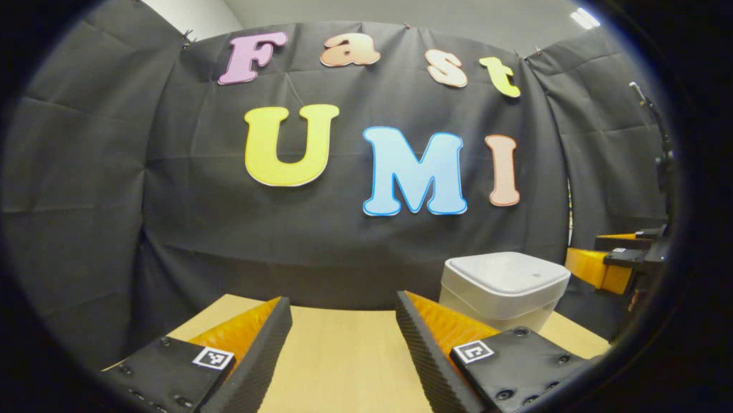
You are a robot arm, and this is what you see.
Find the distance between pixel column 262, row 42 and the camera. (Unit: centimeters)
66.3 centimetres
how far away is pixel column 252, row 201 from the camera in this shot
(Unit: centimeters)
67.3 centimetres
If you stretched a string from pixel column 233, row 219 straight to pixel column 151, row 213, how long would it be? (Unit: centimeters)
42.2 centimetres
